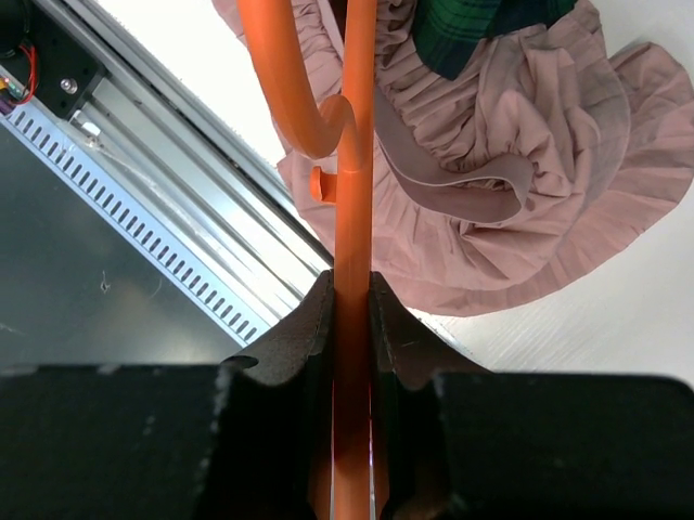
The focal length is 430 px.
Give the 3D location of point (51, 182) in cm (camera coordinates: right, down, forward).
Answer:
(-33.5, -9.6, 47.5)

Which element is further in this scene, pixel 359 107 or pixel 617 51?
pixel 617 51

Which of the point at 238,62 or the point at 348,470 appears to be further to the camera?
the point at 238,62

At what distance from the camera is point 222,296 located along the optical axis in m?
0.456

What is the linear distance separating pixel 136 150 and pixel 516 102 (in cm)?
37.7

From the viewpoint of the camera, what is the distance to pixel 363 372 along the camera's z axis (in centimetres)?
12.6

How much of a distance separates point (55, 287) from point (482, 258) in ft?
1.559

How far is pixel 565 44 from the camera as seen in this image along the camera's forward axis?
0.363 meters

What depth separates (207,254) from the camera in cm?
45.4

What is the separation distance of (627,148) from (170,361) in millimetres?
510

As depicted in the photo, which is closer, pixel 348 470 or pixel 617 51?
pixel 348 470

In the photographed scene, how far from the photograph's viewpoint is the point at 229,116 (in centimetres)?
43.0

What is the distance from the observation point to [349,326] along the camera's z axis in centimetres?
12.8

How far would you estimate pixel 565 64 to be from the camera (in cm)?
31.8

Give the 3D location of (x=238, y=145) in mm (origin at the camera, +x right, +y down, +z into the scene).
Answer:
(-114, -124, 434)

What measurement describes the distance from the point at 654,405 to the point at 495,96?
321 mm

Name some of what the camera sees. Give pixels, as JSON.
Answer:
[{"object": "orange hanger", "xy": [352, 163]}]

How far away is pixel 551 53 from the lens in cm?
31.5
